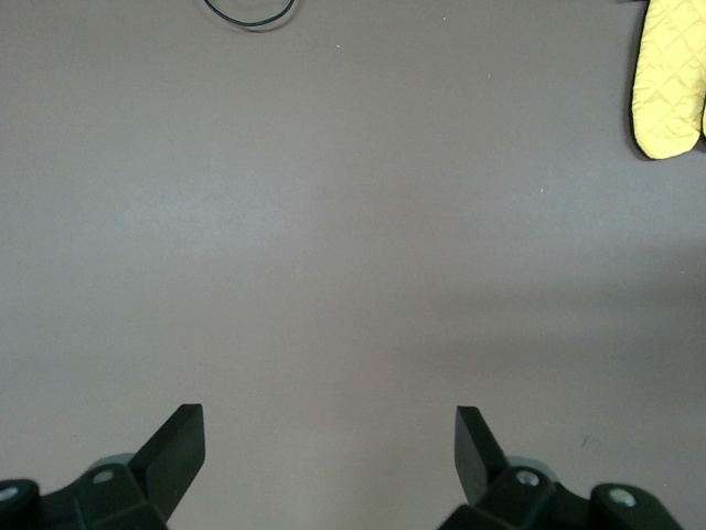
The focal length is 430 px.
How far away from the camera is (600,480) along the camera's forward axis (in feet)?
2.08

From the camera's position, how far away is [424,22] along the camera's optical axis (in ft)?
1.98

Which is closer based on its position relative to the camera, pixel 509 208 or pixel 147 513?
pixel 147 513

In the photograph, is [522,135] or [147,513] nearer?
[147,513]

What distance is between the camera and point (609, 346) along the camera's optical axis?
2.052 ft

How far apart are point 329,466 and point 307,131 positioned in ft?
1.61

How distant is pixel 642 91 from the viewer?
597 mm

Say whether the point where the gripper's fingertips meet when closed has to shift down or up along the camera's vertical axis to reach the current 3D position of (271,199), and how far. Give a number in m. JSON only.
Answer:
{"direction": "up", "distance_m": 0.163}

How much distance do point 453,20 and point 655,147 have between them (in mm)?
338

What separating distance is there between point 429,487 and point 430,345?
0.22 meters

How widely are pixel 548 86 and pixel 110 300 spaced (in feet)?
2.32

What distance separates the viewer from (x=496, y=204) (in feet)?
2.02

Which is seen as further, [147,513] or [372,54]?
[372,54]

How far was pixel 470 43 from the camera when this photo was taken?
1.986ft

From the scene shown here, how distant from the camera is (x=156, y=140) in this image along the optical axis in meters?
0.61

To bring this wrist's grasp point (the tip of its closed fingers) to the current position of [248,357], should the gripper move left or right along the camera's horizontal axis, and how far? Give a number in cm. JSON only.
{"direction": "left", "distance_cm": 14.7}

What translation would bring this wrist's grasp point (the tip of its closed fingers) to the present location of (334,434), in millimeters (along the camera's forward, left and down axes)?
(467, 22, 181)

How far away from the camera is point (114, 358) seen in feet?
2.05

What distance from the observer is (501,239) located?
61.8cm

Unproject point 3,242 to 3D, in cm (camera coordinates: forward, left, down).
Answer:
(61.8, 51.4, -4.0)

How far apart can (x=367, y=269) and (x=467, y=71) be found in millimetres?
317

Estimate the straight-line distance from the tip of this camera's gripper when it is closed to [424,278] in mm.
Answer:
470

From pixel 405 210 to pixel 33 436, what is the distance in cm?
64.4

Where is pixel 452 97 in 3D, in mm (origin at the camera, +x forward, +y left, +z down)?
(609, -138, -246)

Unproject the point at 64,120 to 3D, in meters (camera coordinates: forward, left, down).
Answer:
(0.610, 0.420, -0.214)
